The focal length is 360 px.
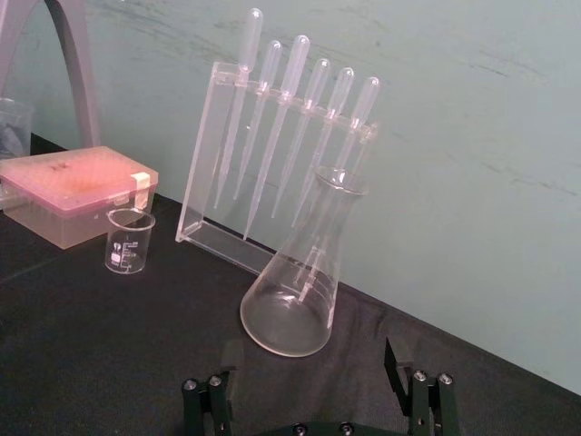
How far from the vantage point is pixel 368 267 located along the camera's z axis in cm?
67.7

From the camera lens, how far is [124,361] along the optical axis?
0.818ft

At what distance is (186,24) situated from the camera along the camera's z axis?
0.649m

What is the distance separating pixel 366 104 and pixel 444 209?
0.355 meters

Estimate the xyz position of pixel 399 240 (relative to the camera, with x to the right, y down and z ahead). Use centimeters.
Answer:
(18.9, 2.9, 64.0)

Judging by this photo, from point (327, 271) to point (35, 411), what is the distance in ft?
0.695

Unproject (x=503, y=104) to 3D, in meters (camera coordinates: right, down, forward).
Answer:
(0.310, -0.177, 0.524)

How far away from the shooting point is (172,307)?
307 millimetres

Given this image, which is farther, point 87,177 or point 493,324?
point 493,324

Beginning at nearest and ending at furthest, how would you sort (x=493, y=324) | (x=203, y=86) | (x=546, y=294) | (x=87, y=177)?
(x=87, y=177) → (x=546, y=294) → (x=493, y=324) → (x=203, y=86)

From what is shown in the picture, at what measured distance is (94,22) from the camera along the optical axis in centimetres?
70.7

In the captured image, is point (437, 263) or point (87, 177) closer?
point (87, 177)

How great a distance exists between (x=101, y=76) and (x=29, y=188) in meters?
0.541

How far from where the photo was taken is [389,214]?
632 mm

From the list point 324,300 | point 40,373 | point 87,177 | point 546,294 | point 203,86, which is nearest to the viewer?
point 40,373

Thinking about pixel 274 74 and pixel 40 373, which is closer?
pixel 40 373

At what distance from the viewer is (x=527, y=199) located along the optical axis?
553 mm

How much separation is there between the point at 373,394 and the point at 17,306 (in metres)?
0.282

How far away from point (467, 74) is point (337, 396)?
1.610ft

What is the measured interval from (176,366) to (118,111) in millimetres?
675

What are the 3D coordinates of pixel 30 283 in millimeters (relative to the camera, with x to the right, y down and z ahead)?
(-208, 47, 280)

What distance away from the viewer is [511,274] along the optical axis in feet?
1.949

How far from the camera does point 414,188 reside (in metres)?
0.605
